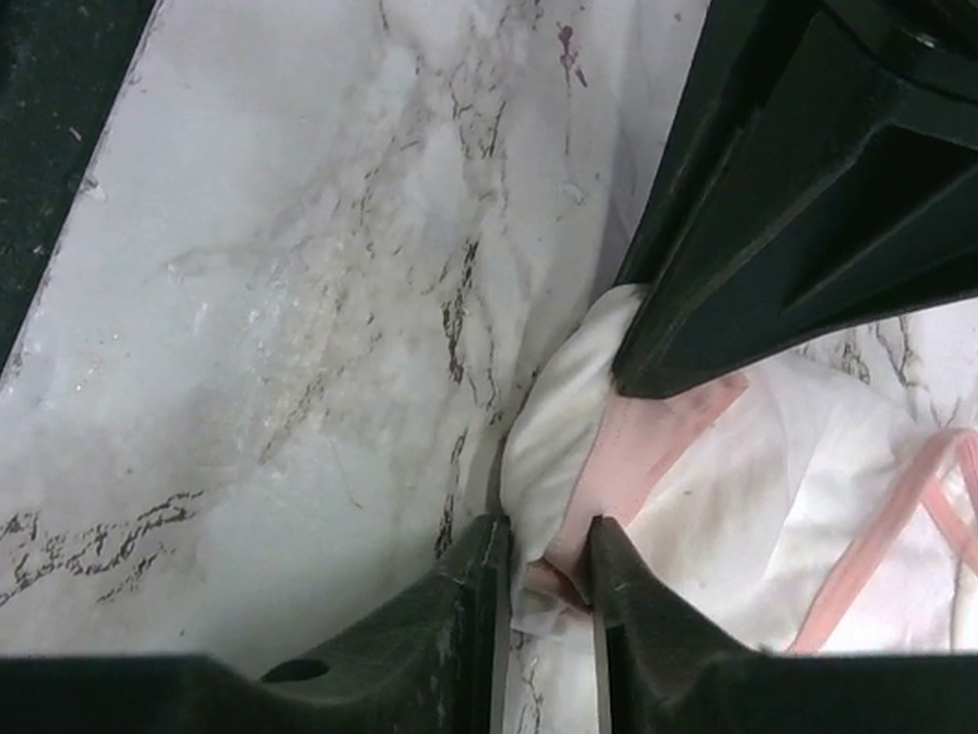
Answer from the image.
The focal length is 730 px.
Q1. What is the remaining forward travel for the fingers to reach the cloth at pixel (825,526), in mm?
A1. 30 mm.

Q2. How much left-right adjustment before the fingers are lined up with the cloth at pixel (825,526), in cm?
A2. Right: 7.5 cm.

